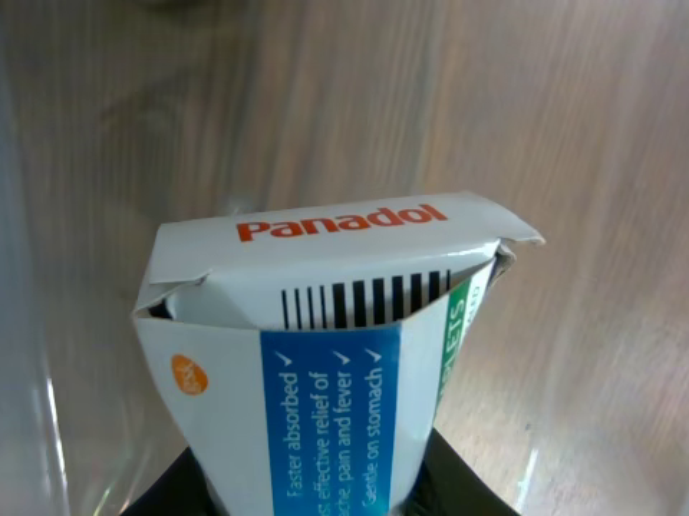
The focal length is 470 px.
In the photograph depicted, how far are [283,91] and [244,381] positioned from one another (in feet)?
0.32

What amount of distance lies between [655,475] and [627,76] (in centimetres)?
18.0

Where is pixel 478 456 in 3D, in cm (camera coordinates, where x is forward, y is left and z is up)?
(19.1, -5.4, -8.1)

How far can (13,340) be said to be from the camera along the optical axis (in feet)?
0.44

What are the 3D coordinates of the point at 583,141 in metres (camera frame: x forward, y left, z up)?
(0.155, -0.078, 0.038)

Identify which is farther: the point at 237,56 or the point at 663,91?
the point at 663,91

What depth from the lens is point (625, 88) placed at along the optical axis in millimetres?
152

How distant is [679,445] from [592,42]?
0.18m

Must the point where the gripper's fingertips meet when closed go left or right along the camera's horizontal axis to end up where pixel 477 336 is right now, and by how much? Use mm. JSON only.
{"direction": "right", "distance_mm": 53}

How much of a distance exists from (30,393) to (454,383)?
14.4 cm

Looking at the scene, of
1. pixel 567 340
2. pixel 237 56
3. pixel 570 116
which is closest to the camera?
pixel 237 56

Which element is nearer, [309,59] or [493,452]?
[309,59]

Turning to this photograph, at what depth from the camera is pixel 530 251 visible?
164mm

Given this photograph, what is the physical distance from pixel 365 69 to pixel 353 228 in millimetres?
83

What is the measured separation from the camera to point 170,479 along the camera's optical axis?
0.06m

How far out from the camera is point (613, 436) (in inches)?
8.06

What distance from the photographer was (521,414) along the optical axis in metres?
0.19

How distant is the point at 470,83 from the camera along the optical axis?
141 millimetres

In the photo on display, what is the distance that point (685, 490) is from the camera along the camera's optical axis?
0.749ft

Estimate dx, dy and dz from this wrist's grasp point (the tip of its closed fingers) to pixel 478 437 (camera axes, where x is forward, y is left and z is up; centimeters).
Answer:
(9.3, -5.9, -3.8)

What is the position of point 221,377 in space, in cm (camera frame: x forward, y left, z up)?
(5.5, 1.5, -1.4)

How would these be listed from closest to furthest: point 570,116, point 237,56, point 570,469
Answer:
point 237,56, point 570,116, point 570,469

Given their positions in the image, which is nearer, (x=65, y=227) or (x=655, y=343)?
(x=65, y=227)

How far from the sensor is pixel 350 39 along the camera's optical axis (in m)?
0.13

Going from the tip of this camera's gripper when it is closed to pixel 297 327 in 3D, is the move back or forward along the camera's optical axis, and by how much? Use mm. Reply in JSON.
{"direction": "back", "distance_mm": 36}

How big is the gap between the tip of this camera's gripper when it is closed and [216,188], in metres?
0.07

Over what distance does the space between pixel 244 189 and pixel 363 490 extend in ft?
0.31
